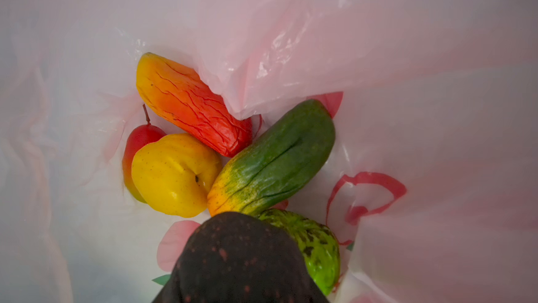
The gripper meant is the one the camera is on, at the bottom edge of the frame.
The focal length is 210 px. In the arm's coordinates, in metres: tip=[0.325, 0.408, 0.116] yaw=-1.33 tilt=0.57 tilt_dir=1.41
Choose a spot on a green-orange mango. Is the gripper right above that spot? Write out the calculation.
Green-orange mango: pixel (274, 161)
Going straight down, the gripper lands at: (288, 219)
Error right in the image: about -0.008 m
Error up in the image: about 0.042 m
Image right, in the arm's axes = (cos(yaw), sin(yaw)) = (cos(-1.33), sin(-1.33)) = (0.238, -0.971)
Image up, in the arm's axes = (-sin(yaw), cos(yaw)) = (0.971, 0.238)
Move = error right * image right + error up * image up = -0.008 * (0.238, -0.971) + 0.042 * (0.971, 0.238) = (0.039, 0.018) m
New position = tip + move = (0.325, 0.408) + (0.039, 0.018) = (0.364, 0.426) m
Length of the move = sqrt(0.039^2 + 0.018^2) = 0.043 m
Lined up (within 0.02 m)? 0.043 >= 0.02, so no
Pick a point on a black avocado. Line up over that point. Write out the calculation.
Black avocado: pixel (238, 277)
Going straight down, the gripper lands at: (288, 219)
Error right in the image: about 0.011 m, ignoring height (the point only appears left of the landing spot because of the viewpoint)
Error up in the image: about 0.025 m, ignoring height (the point only appears below the landing spot because of the viewpoint)
Image right, in the arm's axes = (cos(yaw), sin(yaw)) = (cos(-1.33), sin(-1.33)) = (0.238, -0.971)
Image up, in the arm's axes = (-sin(yaw), cos(yaw)) = (0.971, 0.238)
Move = error right * image right + error up * image up = 0.011 * (0.238, -0.971) + 0.025 * (0.971, 0.238) = (0.027, -0.005) m
New position = tip + move = (0.325, 0.408) + (0.027, -0.005) = (0.352, 0.403) m
Length of the move = sqrt(0.027^2 + (-0.005)^2) = 0.027 m
Lined up already (within 0.02 m)? 0.027 >= 0.02, so no
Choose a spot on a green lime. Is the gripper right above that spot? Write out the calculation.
Green lime: pixel (315, 251)
Going straight down, the gripper lands at: (288, 219)
Error right in the image: about 0.021 m
Error up in the image: about -0.013 m
Image right, in the arm's axes = (cos(yaw), sin(yaw)) = (cos(-1.33), sin(-1.33)) = (0.238, -0.971)
Image up, in the arm's axes = (-sin(yaw), cos(yaw)) = (0.971, 0.238)
Move = error right * image right + error up * image up = 0.021 * (0.238, -0.971) + (-0.013) * (0.971, 0.238) = (-0.008, -0.023) m
New position = tip + move = (0.325, 0.408) + (-0.008, -0.023) = (0.317, 0.385) m
Length of the move = sqrt((-0.008)^2 + (-0.023)^2) = 0.024 m
Lined up (within 0.02 m)? 0.024 >= 0.02, so no
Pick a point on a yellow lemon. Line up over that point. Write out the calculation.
Yellow lemon: pixel (170, 175)
Going straight down, the gripper lands at: (288, 219)
Error right in the image: about -0.087 m
Error up in the image: about 0.026 m
Image right, in the arm's axes = (cos(yaw), sin(yaw)) = (cos(-1.33), sin(-1.33)) = (0.238, -0.971)
Image up, in the arm's axes = (-sin(yaw), cos(yaw)) = (0.971, 0.238)
Move = error right * image right + error up * image up = -0.087 * (0.238, -0.971) + 0.026 * (0.971, 0.238) = (0.005, 0.091) m
New position = tip + move = (0.325, 0.408) + (0.005, 0.091) = (0.330, 0.499) m
Length of the move = sqrt(0.005^2 + 0.091^2) = 0.091 m
Lined up already (within 0.02 m)? 0.091 >= 0.02, so no
